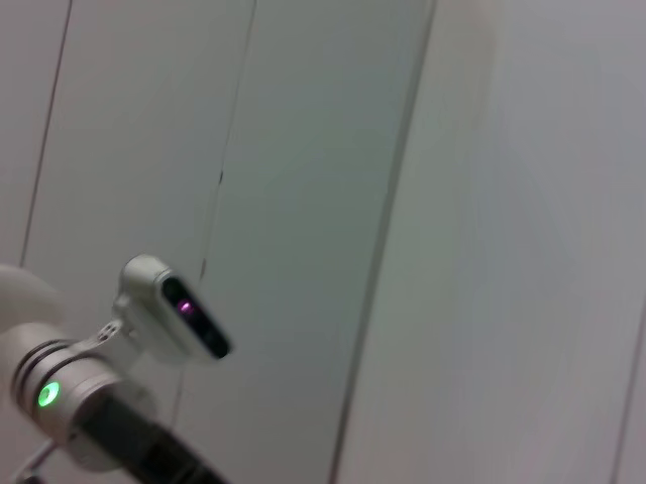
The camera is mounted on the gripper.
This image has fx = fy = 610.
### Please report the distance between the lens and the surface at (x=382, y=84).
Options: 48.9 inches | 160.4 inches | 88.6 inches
48.9 inches

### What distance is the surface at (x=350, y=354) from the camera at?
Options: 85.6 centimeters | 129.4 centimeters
129.4 centimeters

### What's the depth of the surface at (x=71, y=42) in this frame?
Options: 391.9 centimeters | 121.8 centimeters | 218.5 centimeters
121.8 centimeters

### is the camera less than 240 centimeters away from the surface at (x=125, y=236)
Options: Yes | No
Yes

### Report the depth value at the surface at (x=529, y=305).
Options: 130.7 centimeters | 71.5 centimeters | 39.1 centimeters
71.5 centimeters

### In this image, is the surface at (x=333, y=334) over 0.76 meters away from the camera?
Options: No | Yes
Yes

